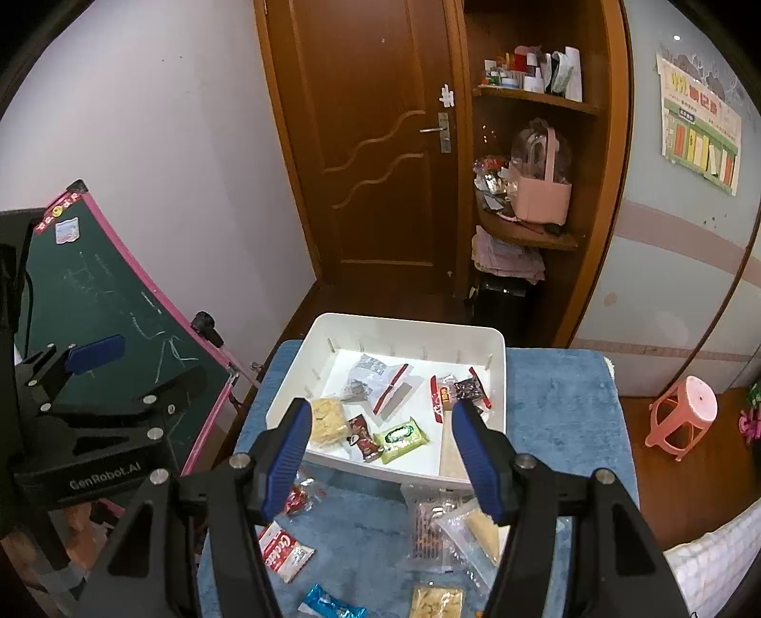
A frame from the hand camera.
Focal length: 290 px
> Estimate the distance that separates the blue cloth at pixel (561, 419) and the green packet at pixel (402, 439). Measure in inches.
Around 10 in
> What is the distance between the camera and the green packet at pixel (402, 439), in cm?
Around 40 cm
